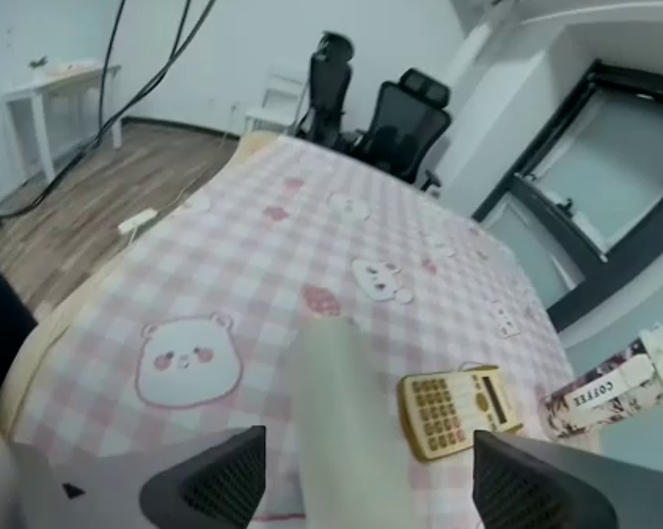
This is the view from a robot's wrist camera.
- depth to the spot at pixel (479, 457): 2.2 in
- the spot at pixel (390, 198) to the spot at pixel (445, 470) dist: 19.0 in
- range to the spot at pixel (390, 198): 19.8 in
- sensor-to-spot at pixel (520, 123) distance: 38.8 in
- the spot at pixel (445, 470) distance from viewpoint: 5.3 in
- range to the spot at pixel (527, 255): 36.4 in
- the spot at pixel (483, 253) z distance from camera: 18.9 in
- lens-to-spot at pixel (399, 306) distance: 10.5 in
